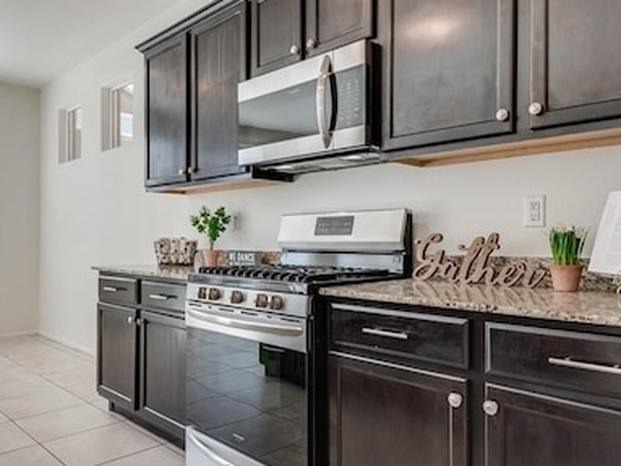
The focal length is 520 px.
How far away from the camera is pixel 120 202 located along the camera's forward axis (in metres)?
4.16

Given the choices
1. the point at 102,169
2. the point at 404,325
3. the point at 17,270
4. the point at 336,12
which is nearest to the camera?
the point at 404,325

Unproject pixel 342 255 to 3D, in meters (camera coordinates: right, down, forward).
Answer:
(0.15, 0.11, 2.54)

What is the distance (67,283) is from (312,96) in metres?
3.72

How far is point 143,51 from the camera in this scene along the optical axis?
10.9 ft

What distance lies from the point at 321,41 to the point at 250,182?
946mm

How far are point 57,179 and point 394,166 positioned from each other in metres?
3.99

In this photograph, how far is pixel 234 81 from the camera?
269cm

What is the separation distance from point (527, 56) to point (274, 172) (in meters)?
1.34

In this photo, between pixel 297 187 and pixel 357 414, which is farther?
pixel 297 187

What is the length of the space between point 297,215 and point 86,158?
2.77 m

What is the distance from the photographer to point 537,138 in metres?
1.74

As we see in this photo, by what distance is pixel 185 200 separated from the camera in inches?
141

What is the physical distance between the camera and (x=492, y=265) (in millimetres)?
2084

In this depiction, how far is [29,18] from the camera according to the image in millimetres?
3656

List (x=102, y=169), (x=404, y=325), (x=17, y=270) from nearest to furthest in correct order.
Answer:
(x=404, y=325)
(x=102, y=169)
(x=17, y=270)

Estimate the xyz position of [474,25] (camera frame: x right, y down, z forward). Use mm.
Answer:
(540, -697, 1832)

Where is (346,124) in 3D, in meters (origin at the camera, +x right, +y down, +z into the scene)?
(0.14, -0.44, 2.13)

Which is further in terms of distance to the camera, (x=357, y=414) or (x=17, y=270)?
(x=17, y=270)

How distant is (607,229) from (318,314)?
37.6 inches

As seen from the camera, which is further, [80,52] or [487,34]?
[80,52]

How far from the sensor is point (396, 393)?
1717mm

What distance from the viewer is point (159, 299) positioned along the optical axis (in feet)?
8.84
